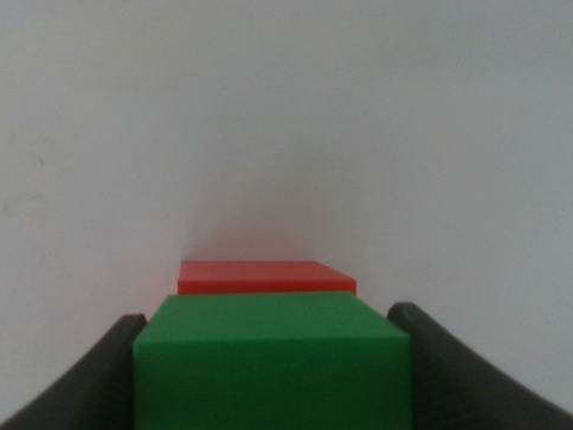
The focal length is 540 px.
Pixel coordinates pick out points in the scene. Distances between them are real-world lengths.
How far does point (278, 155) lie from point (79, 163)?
0.07 m

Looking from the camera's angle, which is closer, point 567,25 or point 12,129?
point 12,129

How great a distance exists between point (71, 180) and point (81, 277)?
0.03 meters

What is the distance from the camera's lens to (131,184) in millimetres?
187

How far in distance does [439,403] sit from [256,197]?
11.4 cm

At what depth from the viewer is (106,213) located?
0.19 m

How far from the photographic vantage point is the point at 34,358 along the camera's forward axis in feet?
0.60

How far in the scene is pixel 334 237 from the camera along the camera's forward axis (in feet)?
0.65

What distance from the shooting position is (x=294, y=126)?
19.6 cm

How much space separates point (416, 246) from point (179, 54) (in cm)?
11.0

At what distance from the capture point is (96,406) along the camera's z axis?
0.255ft

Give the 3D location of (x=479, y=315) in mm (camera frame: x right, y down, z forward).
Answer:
(72, 38, 207)

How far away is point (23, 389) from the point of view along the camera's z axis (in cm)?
18.4

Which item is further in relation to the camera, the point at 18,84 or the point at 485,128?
the point at 485,128

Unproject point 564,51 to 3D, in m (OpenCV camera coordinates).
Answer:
(0.105, -0.062, 0.212)

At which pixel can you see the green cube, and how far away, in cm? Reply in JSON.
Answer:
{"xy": [271, 370], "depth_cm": 10.6}

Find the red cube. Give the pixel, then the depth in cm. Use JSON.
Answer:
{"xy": [265, 278], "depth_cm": 18.2}

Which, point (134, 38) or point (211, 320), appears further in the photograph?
point (134, 38)

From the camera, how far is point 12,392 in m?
0.18
